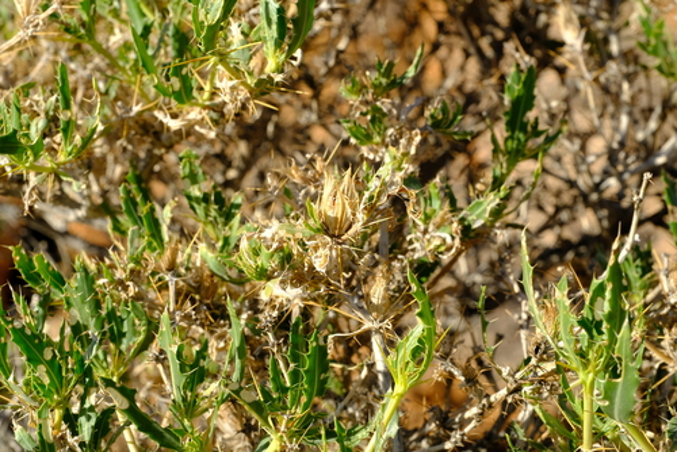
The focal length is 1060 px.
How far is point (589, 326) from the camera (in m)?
0.338
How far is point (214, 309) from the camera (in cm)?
44.2
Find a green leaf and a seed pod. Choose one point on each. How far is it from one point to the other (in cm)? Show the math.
Green leaf: at (623, 382), depth ≈ 32.5 cm
Seed pod: at (339, 205), depth ≈ 34.6 cm
Gap across the image ≈ 10.3 cm
Depth gap = 34.6 - 32.5 = 2.1 cm
Straight-line distance = √(gap across the image² + depth gap²) = √(10.3² + 2.1²) = 10.5 cm
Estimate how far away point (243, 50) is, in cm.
39.8
